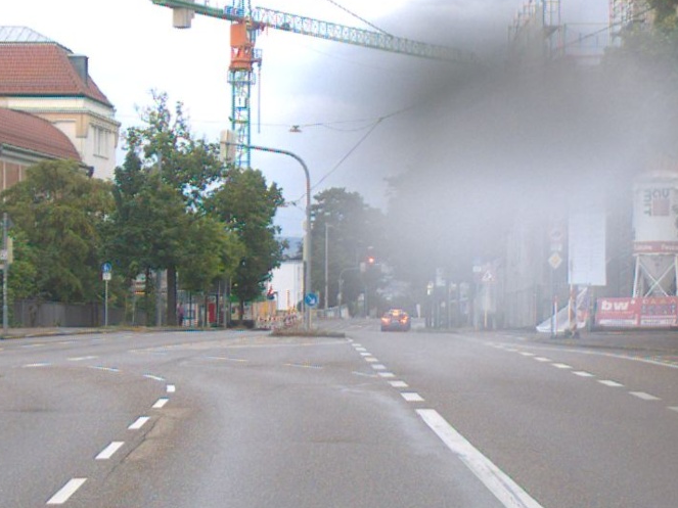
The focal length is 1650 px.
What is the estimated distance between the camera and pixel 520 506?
453 inches

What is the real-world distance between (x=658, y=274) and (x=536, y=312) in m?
5.54

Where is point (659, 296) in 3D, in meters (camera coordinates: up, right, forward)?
(-1.75, 13.70, 70.69)

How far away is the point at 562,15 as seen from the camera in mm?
75142

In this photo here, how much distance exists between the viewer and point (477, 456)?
14673 mm

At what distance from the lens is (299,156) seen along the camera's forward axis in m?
54.3

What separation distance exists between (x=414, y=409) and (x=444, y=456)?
5.76 meters

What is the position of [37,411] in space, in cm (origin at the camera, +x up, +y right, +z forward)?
(-182, -364, 1994)

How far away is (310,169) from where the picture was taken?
5420 cm

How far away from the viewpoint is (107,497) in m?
11.7

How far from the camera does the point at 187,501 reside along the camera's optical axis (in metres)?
11.5

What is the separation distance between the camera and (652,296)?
70.9 meters

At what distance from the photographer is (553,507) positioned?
11465mm

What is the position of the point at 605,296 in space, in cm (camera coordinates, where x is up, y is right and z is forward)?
(-176, 1155, 7145)
